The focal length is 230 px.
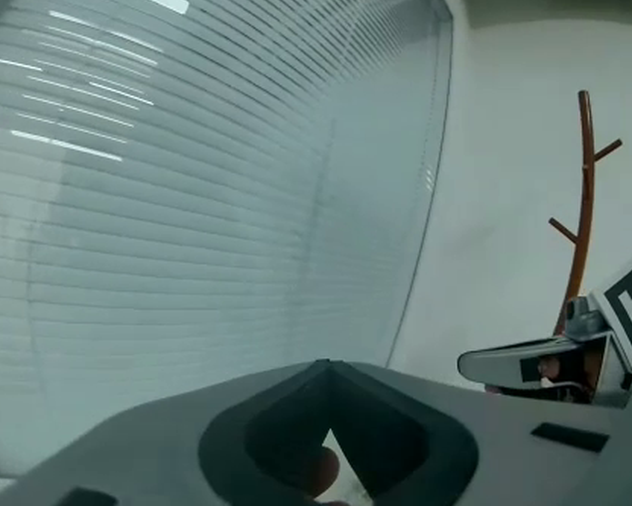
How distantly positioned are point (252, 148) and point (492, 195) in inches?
31.54

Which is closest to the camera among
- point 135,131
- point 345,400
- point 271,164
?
point 345,400

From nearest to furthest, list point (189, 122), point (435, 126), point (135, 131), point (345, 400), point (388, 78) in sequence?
point (345, 400)
point (135, 131)
point (189, 122)
point (388, 78)
point (435, 126)

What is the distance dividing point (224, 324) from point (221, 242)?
0.424ft

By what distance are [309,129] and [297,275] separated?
261 mm

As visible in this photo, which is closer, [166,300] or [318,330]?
[166,300]

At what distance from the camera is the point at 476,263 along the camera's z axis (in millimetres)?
687

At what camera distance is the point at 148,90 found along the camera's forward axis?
20.2 centimetres

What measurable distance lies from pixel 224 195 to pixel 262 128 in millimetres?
115

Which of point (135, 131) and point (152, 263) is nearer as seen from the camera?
point (135, 131)

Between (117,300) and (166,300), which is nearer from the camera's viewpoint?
(117,300)

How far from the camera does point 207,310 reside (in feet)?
1.038

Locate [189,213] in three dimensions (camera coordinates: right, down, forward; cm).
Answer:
(-16.4, -5.0, 27.5)

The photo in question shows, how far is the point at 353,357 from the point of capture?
0.623 metres

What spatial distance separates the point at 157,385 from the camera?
10.90 inches

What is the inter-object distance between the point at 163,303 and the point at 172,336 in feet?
0.174

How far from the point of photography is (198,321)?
12.19 inches

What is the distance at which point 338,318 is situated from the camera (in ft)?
1.743

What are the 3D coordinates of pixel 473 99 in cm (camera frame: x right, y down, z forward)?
(62.4, -61.8, 69.3)

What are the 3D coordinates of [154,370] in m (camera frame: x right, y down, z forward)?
(-0.233, 0.168, 0.272)

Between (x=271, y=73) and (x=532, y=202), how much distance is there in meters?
0.883

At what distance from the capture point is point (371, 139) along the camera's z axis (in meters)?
0.479

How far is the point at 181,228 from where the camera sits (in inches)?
10.70
